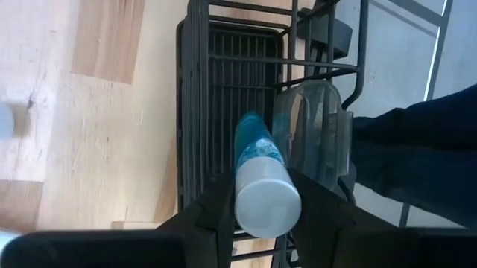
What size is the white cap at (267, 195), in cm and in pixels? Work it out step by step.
Real size ≈ 2.9 cm
Opposite edges: (267, 157), (267, 237)
Apparent size = 237 - 157 = 80 px
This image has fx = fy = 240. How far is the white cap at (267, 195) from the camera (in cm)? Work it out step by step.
Distance = focal length × real size / apparent size = 240 × 2.9 / 80 = 8.7 cm
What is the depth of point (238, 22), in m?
0.19
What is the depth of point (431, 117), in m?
0.78
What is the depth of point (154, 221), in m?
0.18
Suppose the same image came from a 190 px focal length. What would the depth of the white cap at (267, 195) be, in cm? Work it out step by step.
Distance = focal length × real size / apparent size = 190 × 2.9 / 80 = 6.9 cm
